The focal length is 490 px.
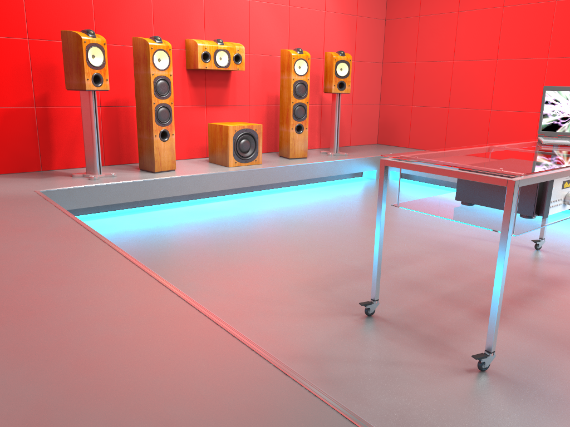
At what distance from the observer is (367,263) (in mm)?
2739

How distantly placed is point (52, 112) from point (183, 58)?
1255 millimetres

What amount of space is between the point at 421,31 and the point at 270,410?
5421 mm

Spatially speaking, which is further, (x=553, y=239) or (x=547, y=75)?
(x=547, y=75)

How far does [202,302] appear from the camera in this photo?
2.21 m

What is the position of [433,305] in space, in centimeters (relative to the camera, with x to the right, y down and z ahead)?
(67, 42, 223)

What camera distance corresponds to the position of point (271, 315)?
82.6 inches

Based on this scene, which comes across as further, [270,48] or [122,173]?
[270,48]

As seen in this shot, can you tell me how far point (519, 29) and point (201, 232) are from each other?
3717 millimetres

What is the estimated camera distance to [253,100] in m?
5.05

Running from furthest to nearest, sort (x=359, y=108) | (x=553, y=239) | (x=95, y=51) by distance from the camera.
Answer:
(x=359, y=108) > (x=95, y=51) > (x=553, y=239)

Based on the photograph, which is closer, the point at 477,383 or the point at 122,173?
the point at 477,383

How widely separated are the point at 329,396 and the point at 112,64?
3.73 meters

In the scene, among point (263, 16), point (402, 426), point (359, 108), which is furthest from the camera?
point (359, 108)

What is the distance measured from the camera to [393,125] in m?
6.11

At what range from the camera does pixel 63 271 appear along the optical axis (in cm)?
187

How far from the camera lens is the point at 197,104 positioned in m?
4.66

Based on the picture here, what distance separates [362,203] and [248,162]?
3.53 feet

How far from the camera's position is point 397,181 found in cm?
519

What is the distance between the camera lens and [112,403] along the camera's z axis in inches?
43.4

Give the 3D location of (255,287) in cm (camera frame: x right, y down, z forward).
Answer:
(-14, 36, 238)

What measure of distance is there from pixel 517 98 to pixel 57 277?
181 inches

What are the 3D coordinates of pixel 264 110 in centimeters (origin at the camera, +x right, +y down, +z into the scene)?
(-21, -107, 516)
